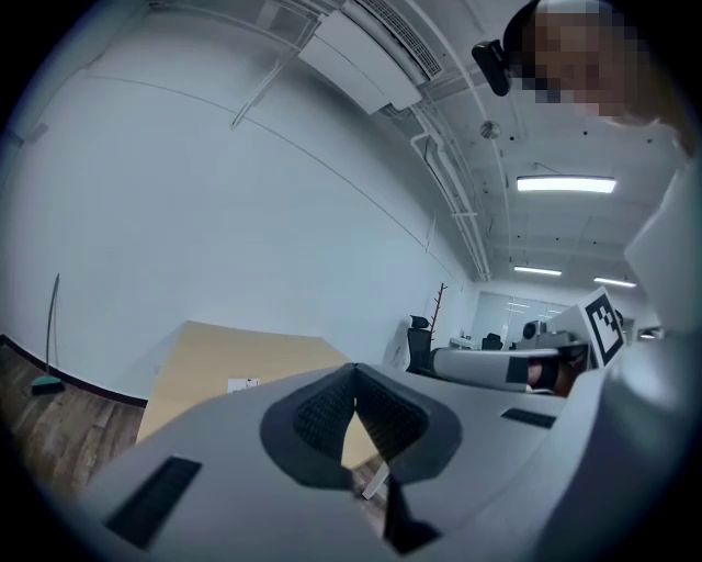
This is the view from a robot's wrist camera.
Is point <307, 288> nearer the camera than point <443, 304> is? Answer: Yes
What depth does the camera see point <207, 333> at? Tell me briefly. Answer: 0.71 m from the camera.
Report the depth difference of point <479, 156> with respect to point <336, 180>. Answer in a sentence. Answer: Point <479, 156> sits 0.45 m further back.
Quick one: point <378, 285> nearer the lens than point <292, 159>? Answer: No
